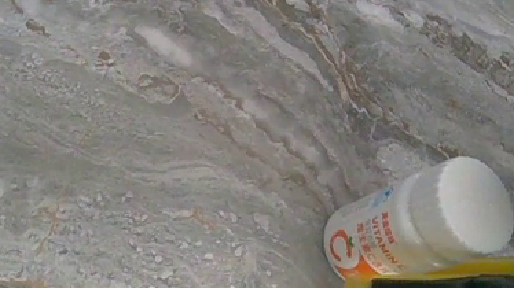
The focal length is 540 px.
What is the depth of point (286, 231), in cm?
27.5
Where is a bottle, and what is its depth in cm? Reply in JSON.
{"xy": [447, 216], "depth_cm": 20.8}
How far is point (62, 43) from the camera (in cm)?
25.8
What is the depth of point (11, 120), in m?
0.237
